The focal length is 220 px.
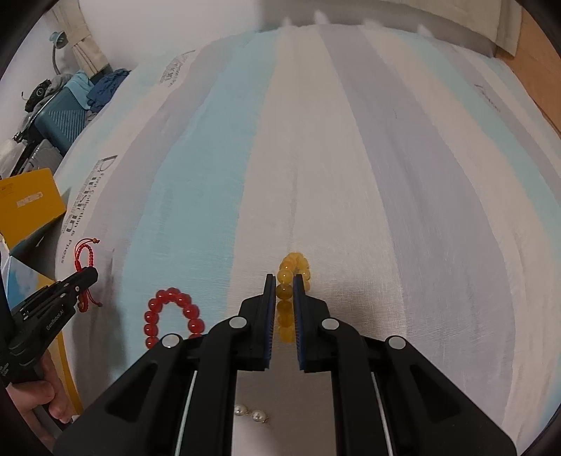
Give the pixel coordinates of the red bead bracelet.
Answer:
(174, 316)

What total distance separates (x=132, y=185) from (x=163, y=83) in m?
0.508

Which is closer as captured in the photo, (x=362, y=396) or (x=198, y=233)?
(x=362, y=396)

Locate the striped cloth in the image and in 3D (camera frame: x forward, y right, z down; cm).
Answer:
[351,175], at (22.8, 7.1, -5.8)

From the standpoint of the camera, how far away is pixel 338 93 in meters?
0.327

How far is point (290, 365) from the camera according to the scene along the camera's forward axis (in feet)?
0.469

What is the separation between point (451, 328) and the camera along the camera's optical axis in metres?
0.133

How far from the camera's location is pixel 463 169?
8.45 inches

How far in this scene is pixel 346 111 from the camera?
0.296 meters

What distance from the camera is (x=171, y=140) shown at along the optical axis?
31.8cm

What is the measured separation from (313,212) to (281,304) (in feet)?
0.362

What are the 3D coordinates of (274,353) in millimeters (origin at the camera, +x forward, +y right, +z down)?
(149, -10, 98)

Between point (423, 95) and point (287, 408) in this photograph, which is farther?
point (423, 95)

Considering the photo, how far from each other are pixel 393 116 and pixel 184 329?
392mm

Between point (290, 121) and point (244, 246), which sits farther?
point (290, 121)

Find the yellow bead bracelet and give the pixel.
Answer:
(293,268)

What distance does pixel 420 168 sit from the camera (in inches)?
8.77

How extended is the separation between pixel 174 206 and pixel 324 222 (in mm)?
177

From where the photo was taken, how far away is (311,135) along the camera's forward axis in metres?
0.271

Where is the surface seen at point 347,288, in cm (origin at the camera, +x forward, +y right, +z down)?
(16.8, 5.0, 4.9)
